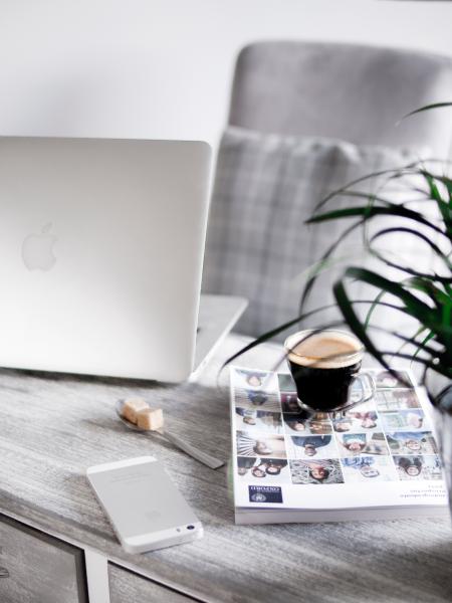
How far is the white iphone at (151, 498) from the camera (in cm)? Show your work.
Edge pixels: (123, 459), (169, 547)
Actual size parallel to the image plane ≈ 10.7 cm
Size in the image = sqrt((169 - 123)^2 + (547 - 459)^2) = 99 px
Focal length ≈ 710 px
Distance from the camera = focal length * actual size / size in the image = 710 * 10.7 / 99 = 76.7 cm
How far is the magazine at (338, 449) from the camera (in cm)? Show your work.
Edge pixels: (231, 445), (438, 445)
Actual size parallel to the image plane ≈ 24.2 cm
Size in the image = 438 - 231 = 207 px
Distance from the camera = focal length * actual size / size in the image = 710 * 24.2 / 207 = 83.0 cm
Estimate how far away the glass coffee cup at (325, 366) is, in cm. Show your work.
Edge pixels: (286, 356), (363, 356)
Actual size parallel to the image plane ≈ 9.8 cm
Size in the image = 363 - 286 = 77 px
Distance from the camera = focal length * actual size / size in the image = 710 * 9.8 / 77 = 90.4 cm
